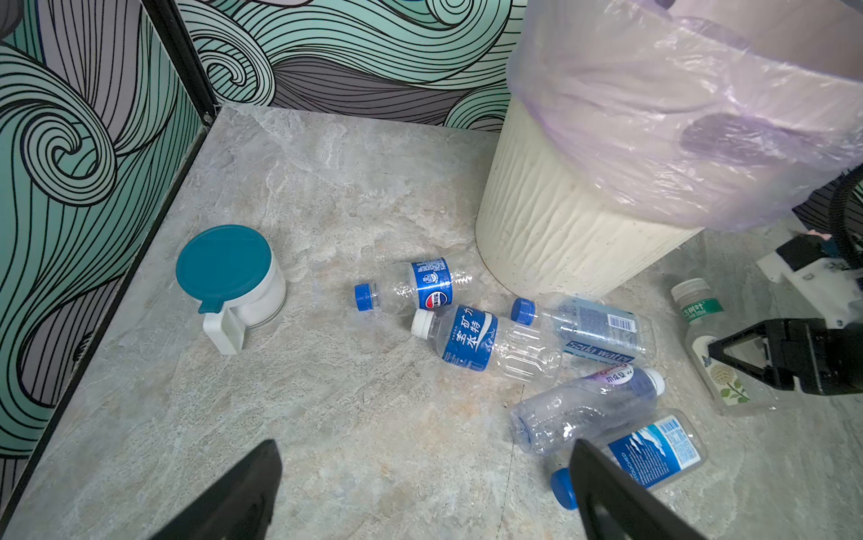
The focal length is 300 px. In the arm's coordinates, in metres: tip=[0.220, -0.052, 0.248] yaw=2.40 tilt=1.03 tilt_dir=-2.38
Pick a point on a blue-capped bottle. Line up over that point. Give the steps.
Blue-capped bottle: pixel (433, 284)
Where the gripper would land: (392, 472)
Gap right in the picture ≈ 0.036 m
Gap up in the picture ≈ 0.173 m
Picture right, in the arm's axes = (cos(yaw), sin(yaw)) = (cos(2.40), sin(2.40)) = (-0.737, 0.675)
Picture up, in the arm's axes = (-sin(yaw), cos(yaw)) = (-0.675, -0.737)
Move = gap right * picture right + gap up * picture up = 0.036 * (-0.737, 0.675) + 0.173 * (-0.675, -0.737) = (-0.143, -0.103) m
Target = tip + move = (0.220, -0.052) + (-0.143, -0.103) = (0.077, -0.155) m
Distance to move = sqrt((-0.143)^2 + (-0.103)^2) = 0.176 m
Lined up already (within 0.02 m)? 0.176 >= 0.02, so no
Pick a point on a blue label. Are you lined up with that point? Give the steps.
Blue label: pixel (472, 336)
Where the gripper would land: (392, 472)
Gap right in the picture ≈ 0.076 m
Gap up in the picture ≈ 0.113 m
Picture right, in the arm's axes = (cos(yaw), sin(yaw)) = (cos(2.40), sin(2.40)) = (-0.737, 0.675)
Picture up, in the arm's axes = (-sin(yaw), cos(yaw)) = (-0.675, -0.737)
Move = gap right * picture right + gap up * picture up = 0.076 * (-0.737, 0.675) + 0.113 * (-0.675, -0.737) = (-0.132, -0.032) m
Target = tip + move = (0.220, -0.052) + (-0.132, -0.032) = (0.088, -0.084) m
Distance to move = sqrt((-0.132)^2 + (-0.032)^2) = 0.136 m
Lined up (within 0.02 m)? 0.136 >= 0.02, so no
